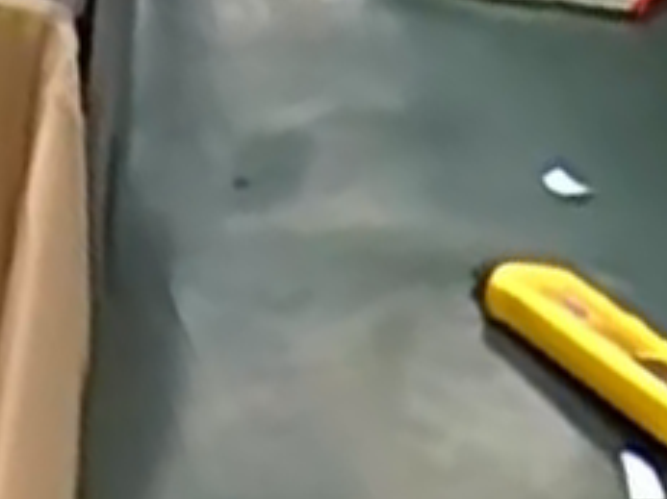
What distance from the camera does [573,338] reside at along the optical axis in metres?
0.706

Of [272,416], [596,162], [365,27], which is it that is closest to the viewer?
[272,416]

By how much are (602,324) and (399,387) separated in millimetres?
71

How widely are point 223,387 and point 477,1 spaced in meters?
0.376

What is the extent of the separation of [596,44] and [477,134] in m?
0.147

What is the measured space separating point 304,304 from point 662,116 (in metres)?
0.236

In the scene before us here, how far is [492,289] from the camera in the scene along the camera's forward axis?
2.414 ft

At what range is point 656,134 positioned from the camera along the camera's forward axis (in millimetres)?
903

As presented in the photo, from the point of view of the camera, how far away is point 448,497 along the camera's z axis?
63.6 centimetres

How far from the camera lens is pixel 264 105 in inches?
34.69

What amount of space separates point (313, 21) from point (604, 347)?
1.089 feet

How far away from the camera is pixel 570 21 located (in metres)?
1.020

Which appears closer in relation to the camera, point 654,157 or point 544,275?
point 544,275

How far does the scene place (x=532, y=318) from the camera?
0.725 m

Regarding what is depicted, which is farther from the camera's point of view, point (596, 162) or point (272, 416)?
point (596, 162)

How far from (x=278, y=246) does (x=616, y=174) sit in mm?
147

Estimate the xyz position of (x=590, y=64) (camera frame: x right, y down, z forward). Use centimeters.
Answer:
(11.7, -8.4, 96.6)

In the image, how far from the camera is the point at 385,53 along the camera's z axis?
0.946 metres

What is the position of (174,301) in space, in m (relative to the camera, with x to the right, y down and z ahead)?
(-0.056, 0.018, 0.774)

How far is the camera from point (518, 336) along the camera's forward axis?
0.735 m

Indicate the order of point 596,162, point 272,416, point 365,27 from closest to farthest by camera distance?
point 272,416, point 596,162, point 365,27

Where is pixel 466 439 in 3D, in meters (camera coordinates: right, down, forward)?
(0.042, 0.060, 0.672)
